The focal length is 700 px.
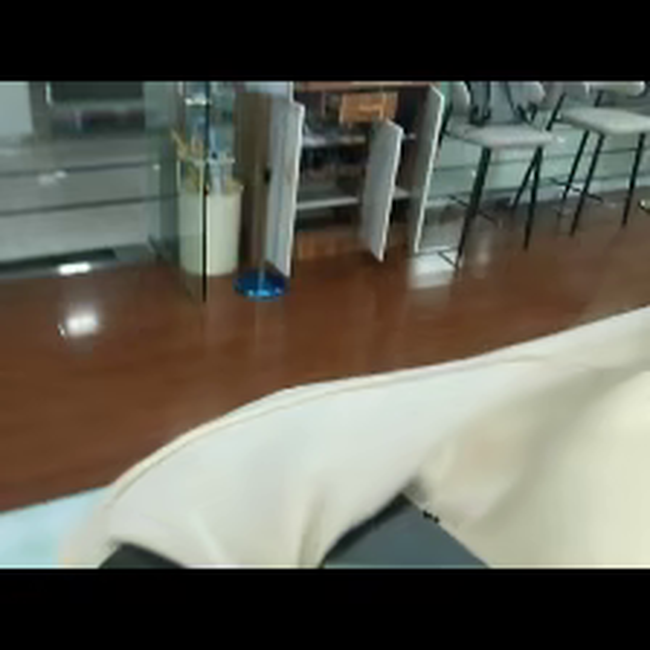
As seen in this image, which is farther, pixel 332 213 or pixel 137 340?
pixel 332 213

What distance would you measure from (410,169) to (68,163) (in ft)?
4.198

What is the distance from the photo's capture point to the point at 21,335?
209.1 centimetres

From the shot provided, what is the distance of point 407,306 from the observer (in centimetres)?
249.1

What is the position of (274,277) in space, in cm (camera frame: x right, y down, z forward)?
(-10.6, -21.8, 257.4)

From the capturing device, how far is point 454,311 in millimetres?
2484

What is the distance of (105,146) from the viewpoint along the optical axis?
8.316 ft

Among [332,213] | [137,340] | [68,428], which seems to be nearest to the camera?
[68,428]

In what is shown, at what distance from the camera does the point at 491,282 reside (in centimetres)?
271.1

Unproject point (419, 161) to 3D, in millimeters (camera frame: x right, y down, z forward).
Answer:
(445, -671, 2668)

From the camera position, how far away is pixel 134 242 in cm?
275.7

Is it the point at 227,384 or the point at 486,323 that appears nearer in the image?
the point at 227,384

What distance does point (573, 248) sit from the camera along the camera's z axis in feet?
10.066

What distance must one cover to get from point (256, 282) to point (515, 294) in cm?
97.7

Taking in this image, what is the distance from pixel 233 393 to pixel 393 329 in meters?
0.657

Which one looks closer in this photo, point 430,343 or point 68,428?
point 68,428

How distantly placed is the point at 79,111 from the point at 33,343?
2.935 ft

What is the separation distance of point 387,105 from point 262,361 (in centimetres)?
107.5

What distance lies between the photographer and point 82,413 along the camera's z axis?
5.938 ft

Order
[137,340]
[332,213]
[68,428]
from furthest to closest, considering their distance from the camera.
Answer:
[332,213], [137,340], [68,428]

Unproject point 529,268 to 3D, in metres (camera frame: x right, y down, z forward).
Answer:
(0.925, -0.277, 2.848)

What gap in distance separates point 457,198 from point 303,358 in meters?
1.433

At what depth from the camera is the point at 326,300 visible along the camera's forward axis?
2.466 m
